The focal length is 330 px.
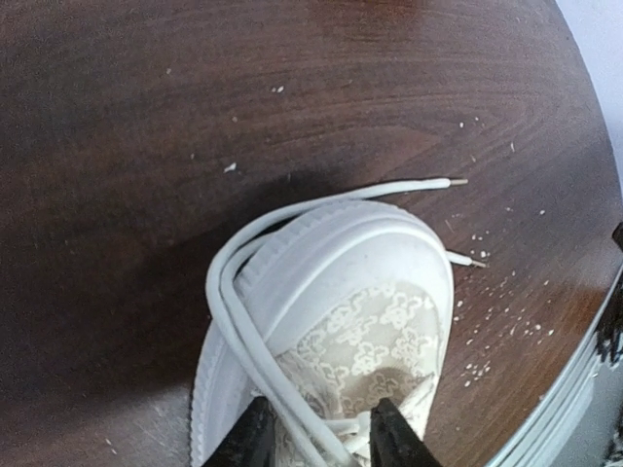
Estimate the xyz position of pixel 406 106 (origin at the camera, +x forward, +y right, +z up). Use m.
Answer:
(0.183, 0.052, 0.083)

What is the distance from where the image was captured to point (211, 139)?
134 mm

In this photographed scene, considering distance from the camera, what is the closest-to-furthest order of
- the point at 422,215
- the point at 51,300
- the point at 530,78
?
1. the point at 51,300
2. the point at 422,215
3. the point at 530,78

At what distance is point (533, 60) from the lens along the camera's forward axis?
0.273 metres

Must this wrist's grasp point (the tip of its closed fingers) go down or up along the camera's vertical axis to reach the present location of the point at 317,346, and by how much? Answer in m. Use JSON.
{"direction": "up", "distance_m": 0.020}

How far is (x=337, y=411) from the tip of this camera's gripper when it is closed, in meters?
0.009

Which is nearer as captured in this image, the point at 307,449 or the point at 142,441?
the point at 307,449

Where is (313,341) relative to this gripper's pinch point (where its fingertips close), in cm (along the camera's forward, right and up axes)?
(0.7, -0.3, 2.2)

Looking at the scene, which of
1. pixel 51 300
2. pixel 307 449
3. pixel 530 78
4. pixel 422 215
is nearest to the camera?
pixel 307 449

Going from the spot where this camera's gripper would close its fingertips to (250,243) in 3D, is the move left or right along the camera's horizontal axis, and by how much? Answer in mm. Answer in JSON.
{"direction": "left", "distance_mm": 30}

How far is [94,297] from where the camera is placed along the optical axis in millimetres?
111

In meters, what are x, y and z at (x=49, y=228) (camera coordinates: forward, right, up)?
(0.103, -0.112, 0.006)

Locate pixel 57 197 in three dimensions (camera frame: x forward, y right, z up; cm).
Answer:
(10.5, -10.9, 1.9)

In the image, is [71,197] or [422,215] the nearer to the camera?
[71,197]

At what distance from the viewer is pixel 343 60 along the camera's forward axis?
6.48 inches

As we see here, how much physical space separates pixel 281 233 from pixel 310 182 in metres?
0.045

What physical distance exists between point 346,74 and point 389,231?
103 mm

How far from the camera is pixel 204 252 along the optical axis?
132 millimetres

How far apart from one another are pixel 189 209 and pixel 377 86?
4.92 inches

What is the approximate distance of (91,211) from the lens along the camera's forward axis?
11.2 cm

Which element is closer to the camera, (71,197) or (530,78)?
(71,197)

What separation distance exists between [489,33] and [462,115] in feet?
0.404

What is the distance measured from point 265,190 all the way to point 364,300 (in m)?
0.069

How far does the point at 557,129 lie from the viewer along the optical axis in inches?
11.05

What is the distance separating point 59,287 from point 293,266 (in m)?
0.099

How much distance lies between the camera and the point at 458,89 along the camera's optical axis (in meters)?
0.206

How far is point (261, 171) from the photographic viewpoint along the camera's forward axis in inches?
5.66
